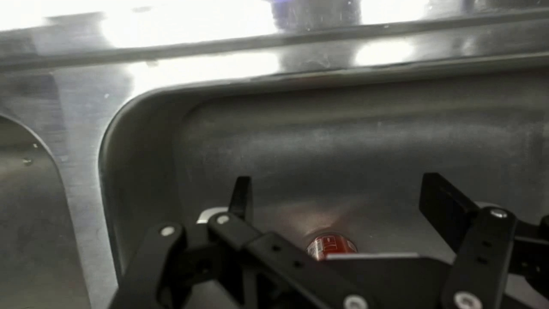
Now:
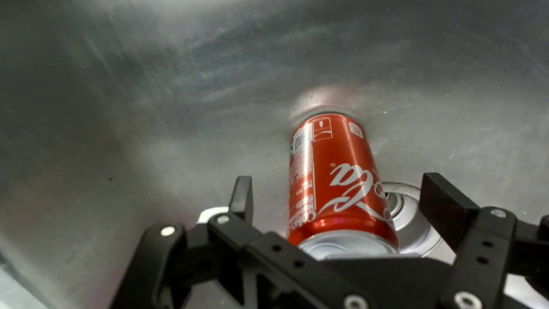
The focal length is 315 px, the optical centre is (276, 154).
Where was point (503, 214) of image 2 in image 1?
on the gripper
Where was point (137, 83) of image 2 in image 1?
[199, 204]
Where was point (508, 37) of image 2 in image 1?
hidden
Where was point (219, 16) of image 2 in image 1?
[262, 168]
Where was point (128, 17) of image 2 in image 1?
[207, 164]
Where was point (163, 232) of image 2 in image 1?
on the gripper
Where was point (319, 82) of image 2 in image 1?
[319, 213]
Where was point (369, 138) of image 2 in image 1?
hidden
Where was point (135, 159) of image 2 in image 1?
hidden
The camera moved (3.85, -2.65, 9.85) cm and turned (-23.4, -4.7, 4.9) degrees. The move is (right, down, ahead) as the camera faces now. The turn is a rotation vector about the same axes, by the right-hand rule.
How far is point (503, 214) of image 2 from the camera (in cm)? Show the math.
In image 1: it moves with the camera, so can't triangulate
Estimated depth ≈ 11.4 cm
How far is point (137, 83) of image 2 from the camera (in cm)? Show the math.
In image 1: (199, 204)
Lens distortion: small
Without the rotation = (199, 204) rotated by (23.4, 4.7, -4.9) degrees = (224, 79)
Parallax in x = 224 - 137 = 87 px
Pixels from centre = 224 - 276 = -52 px
Depth = (focal length * move right - pixels from centre * move ahead) / parallax = (315 * 3.85 - (-52) * 9.85) / 87 = (1212.75 - (-512.2)) / 87 = 1724.95 / 87 = 19.8 cm
